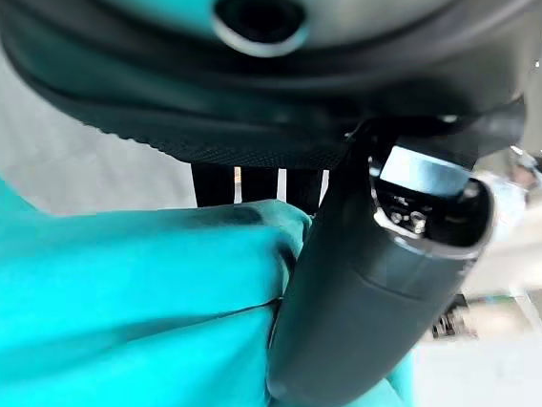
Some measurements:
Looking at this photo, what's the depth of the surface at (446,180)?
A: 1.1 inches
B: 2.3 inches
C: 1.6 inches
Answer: B: 2.3 inches
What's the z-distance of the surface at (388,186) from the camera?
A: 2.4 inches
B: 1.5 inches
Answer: A: 2.4 inches
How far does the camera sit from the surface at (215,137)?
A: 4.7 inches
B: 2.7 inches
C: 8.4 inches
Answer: B: 2.7 inches
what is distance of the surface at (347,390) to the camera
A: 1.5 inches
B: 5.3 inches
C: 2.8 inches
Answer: C: 2.8 inches
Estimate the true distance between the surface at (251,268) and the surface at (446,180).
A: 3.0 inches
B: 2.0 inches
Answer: B: 2.0 inches
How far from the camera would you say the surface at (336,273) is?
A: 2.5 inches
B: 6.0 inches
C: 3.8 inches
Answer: A: 2.5 inches
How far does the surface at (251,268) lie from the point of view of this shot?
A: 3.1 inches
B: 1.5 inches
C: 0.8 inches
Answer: A: 3.1 inches
